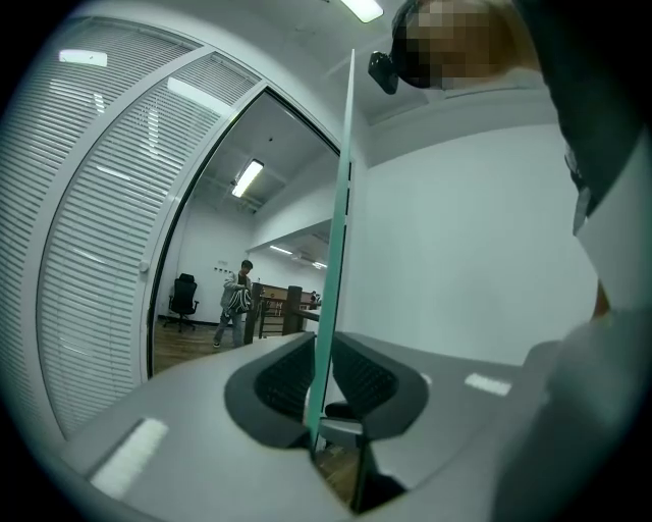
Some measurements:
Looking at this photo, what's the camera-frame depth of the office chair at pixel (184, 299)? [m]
2.032 m
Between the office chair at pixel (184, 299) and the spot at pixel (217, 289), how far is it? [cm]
80.0 cm
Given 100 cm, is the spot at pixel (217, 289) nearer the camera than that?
nope
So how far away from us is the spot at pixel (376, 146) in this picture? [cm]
119.9 cm
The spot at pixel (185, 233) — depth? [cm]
239.2 cm
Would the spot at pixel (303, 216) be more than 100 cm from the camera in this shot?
yep
